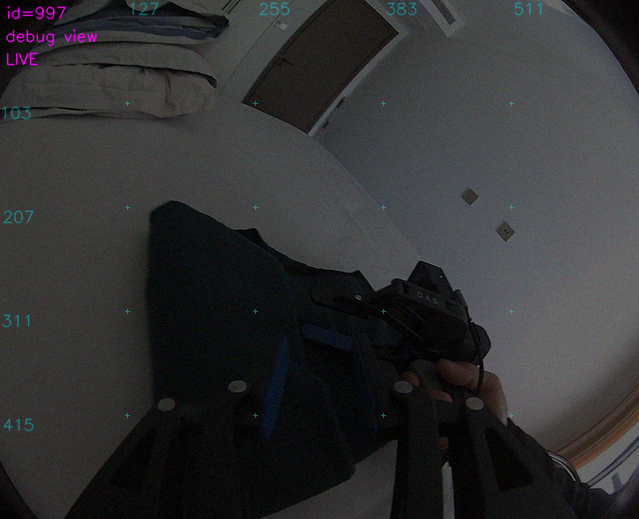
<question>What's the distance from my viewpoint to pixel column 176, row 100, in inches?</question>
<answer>14.8 inches.</answer>
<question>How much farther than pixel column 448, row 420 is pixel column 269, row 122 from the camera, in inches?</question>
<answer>37.3 inches.</answer>
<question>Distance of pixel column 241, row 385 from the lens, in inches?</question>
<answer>3.1 inches.</answer>
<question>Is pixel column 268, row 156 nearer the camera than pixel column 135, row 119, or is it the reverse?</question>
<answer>Pixel column 135, row 119.</answer>
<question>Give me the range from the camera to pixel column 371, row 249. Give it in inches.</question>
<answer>23.4 inches.</answer>
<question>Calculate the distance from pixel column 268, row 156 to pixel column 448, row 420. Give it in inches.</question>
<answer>27.8 inches.</answer>
